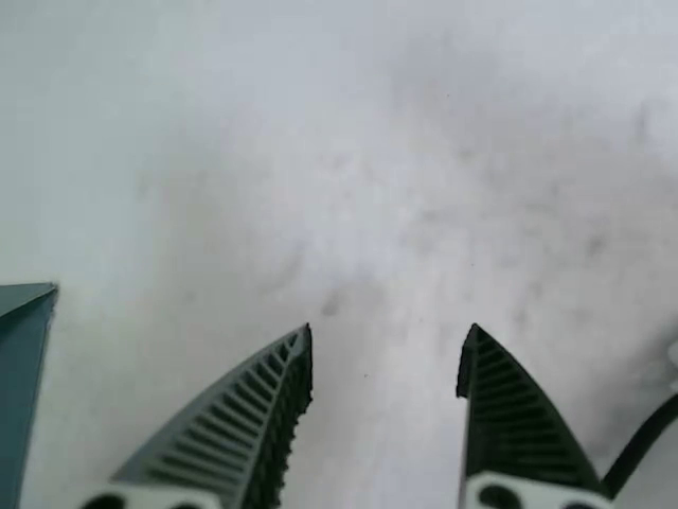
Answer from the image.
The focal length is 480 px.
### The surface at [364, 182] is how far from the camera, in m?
Somewhere near 0.171 metres.

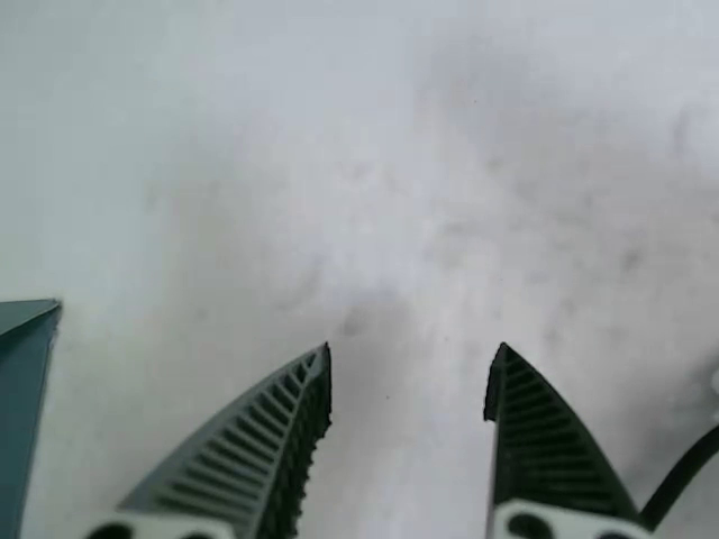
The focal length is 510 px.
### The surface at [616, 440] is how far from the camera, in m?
Somewhere near 0.142 metres.

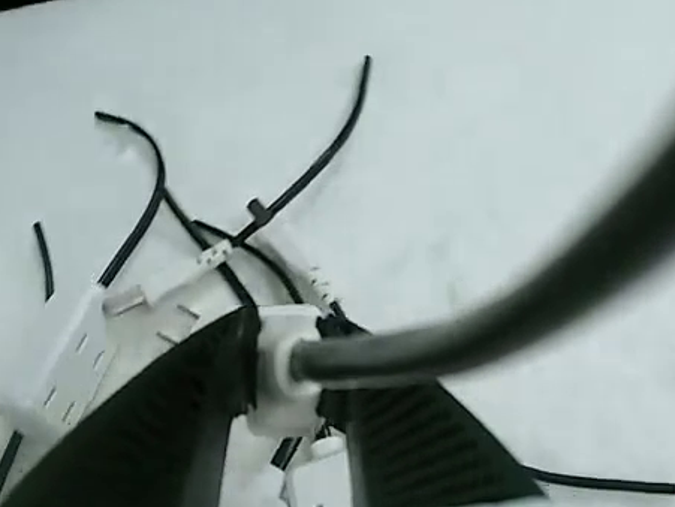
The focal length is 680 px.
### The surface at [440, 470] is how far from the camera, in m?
Somewhere near 0.091 metres.

